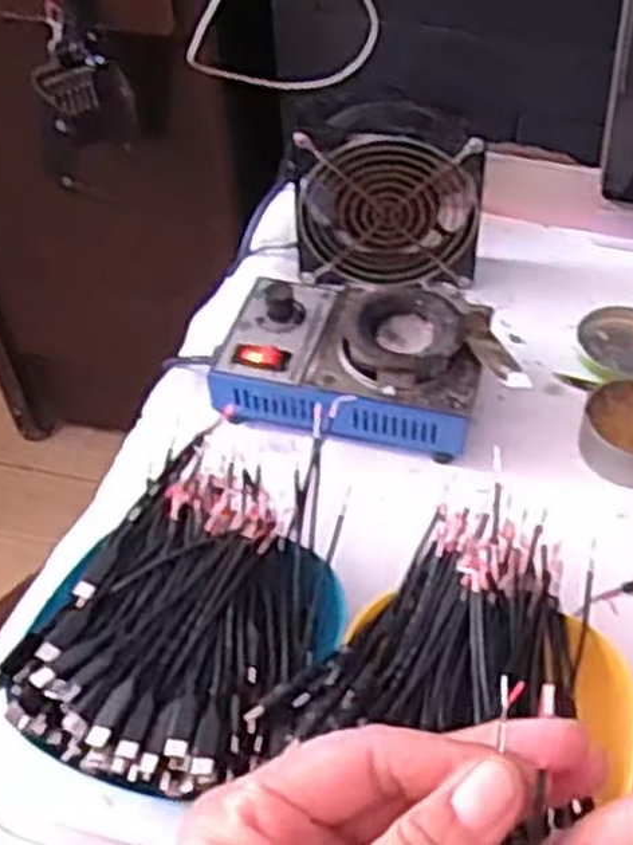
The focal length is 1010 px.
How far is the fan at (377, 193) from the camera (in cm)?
65.8
